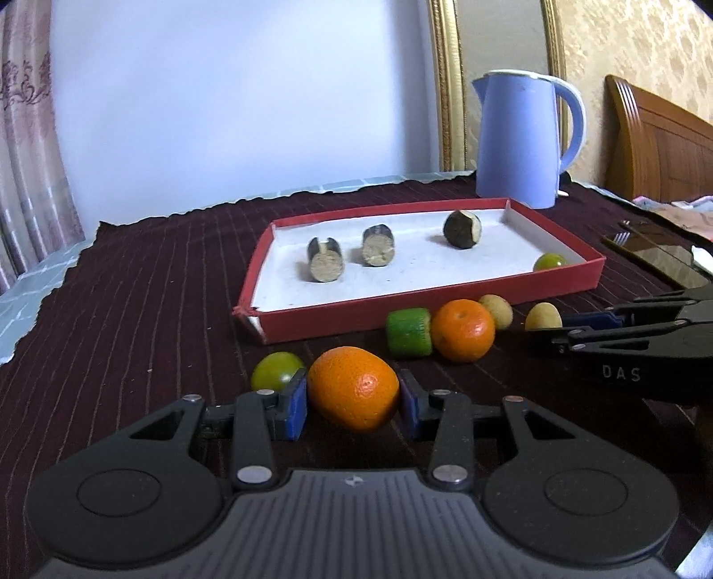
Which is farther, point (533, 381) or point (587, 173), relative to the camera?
point (587, 173)

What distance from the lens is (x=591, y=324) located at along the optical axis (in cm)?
17.5

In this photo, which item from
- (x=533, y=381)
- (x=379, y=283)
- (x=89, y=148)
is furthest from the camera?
(x=89, y=148)

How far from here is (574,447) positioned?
0.060 meters

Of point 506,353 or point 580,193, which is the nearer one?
point 506,353

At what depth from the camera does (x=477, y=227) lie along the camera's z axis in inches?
13.09

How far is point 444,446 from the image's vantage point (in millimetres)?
71

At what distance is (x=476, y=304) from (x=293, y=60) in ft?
2.798

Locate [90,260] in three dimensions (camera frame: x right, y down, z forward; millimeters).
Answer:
(-461, -63, 451)

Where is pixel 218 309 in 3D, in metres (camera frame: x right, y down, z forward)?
(-0.124, 0.012, 0.290)

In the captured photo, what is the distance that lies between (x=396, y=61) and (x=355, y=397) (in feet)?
3.037

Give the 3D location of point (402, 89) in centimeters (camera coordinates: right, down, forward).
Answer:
(13.7, -57.0, 78.4)

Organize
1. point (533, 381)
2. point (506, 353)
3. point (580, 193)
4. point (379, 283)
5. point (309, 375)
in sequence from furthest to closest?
point (580, 193) > point (379, 283) > point (506, 353) > point (533, 381) > point (309, 375)

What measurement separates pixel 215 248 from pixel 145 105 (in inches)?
28.53

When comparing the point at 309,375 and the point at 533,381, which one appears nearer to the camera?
the point at 309,375

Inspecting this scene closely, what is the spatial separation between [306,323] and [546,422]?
6.92 inches

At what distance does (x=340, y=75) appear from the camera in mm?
757

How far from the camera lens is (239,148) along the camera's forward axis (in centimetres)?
84.0

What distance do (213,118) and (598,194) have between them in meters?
0.989

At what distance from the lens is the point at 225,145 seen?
828 mm

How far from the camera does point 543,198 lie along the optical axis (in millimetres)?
472

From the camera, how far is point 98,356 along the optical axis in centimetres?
23.5

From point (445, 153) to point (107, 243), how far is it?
2.656 ft
